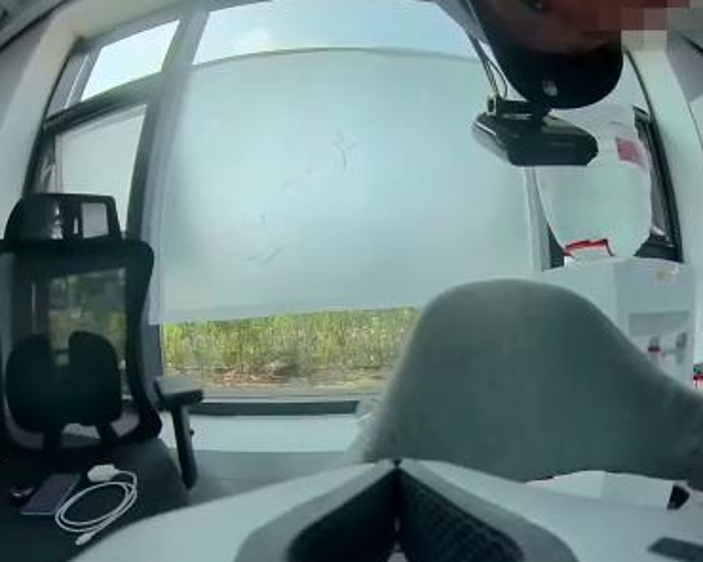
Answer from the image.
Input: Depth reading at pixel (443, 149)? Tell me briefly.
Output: That's 111.9 cm.
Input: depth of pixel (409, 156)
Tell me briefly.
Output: Depth: 112.0 cm.
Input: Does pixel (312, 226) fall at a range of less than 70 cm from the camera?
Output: No
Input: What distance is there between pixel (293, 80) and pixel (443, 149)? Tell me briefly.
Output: Somewhere around 73.6 cm.
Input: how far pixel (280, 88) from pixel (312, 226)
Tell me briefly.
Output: About 68.8 cm, straight-line.
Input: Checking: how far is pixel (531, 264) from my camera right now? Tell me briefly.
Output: That's 105.0 cm.
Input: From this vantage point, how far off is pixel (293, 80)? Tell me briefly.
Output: Somewhere near 118.5 cm.
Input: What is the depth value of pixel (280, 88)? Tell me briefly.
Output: Around 118.3 cm.
